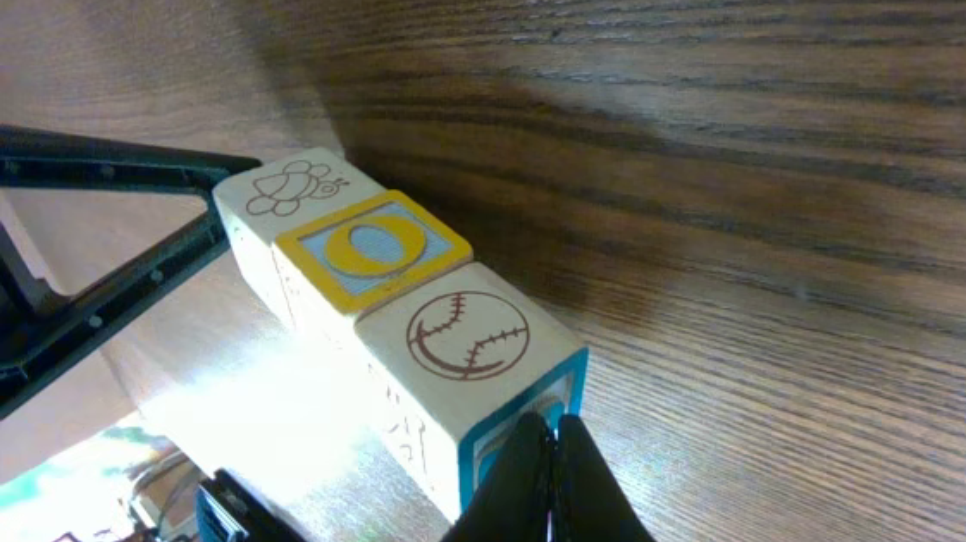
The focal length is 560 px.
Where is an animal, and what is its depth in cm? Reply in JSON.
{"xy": [297, 184], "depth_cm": 12.8}
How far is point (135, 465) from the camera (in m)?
2.130
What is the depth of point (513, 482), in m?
0.068
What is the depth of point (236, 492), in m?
0.488
